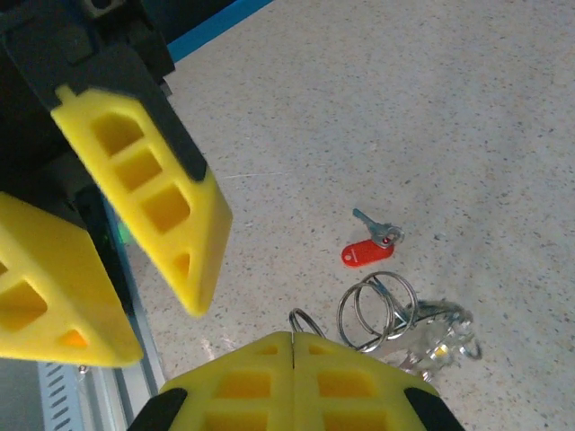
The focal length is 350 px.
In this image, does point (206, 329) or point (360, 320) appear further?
point (206, 329)

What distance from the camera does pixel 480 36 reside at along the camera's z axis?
40.6 cm

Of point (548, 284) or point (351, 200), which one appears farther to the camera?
point (351, 200)

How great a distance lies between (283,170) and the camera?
0.396 meters

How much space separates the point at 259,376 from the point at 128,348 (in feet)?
0.152

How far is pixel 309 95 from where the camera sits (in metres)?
0.438

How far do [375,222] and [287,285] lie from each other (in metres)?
0.103

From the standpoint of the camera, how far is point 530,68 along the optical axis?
0.368m

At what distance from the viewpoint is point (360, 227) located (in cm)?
34.0

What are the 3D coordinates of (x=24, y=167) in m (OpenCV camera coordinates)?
(-0.088, -0.017, 0.117)

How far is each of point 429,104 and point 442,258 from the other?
178mm

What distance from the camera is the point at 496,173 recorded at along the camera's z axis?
1.073 ft

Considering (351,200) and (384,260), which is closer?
(384,260)

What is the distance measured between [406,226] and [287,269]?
4.69 inches

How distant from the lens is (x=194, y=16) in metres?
0.591

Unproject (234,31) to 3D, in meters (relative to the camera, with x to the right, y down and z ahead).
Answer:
(-0.084, -0.292, 0.544)

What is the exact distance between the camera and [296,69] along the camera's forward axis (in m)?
0.466
